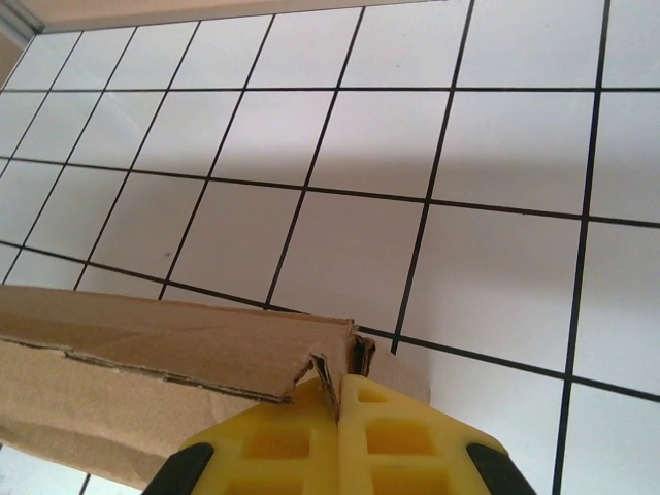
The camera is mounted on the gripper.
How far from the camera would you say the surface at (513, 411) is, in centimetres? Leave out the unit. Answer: 23.0
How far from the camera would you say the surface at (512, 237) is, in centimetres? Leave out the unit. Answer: 26.5
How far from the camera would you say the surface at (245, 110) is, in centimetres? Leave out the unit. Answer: 38.6
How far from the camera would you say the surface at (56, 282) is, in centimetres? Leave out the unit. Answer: 38.5
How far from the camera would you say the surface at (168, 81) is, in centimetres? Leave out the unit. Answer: 44.1
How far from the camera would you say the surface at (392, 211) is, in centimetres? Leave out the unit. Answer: 30.0
